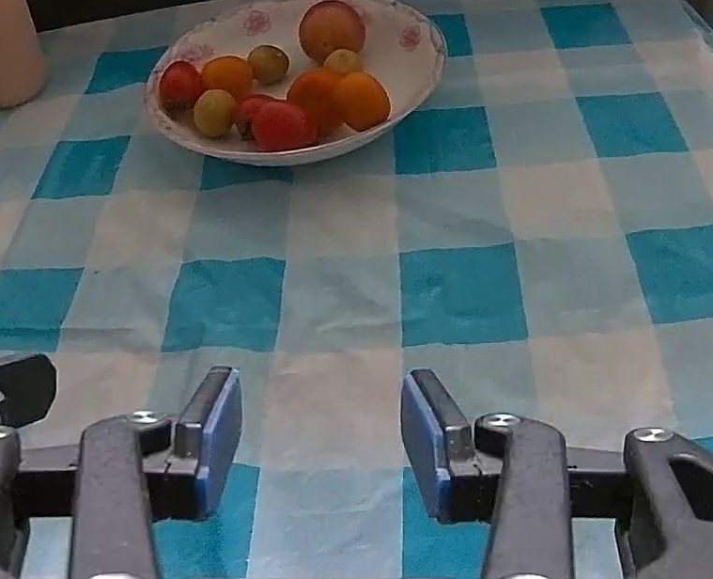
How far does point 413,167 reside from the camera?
375 mm

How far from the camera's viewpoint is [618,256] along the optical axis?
0.32 metres

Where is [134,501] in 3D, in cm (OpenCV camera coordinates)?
(-2.5, 2.5, 7.5)

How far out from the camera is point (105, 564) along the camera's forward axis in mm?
63

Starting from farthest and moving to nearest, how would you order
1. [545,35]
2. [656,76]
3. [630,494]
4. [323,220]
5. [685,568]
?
[545,35], [656,76], [323,220], [630,494], [685,568]

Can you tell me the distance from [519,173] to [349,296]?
116mm

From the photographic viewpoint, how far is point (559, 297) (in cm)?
30.7

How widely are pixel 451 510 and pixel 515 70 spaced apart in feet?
1.22

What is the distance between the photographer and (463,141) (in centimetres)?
38.4

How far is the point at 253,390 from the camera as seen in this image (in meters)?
0.29

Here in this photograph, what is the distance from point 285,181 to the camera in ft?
1.24

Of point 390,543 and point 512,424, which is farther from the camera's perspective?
point 390,543

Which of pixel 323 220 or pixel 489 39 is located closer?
pixel 323 220

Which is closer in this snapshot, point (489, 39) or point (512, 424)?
point (512, 424)

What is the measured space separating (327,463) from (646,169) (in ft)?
0.74

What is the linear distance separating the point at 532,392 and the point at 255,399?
0.377 feet

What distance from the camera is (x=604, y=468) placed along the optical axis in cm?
9.3

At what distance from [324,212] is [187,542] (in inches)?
7.18

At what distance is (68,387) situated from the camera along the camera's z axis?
0.30 m

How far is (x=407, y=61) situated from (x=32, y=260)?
0.25 metres

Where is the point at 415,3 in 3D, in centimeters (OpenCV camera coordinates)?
(4.5, -20.9, 48.3)

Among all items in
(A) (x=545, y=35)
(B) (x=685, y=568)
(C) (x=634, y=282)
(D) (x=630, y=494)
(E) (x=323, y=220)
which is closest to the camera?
(B) (x=685, y=568)

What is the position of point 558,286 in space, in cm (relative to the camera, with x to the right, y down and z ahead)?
(9.2, -0.1, 31.1)
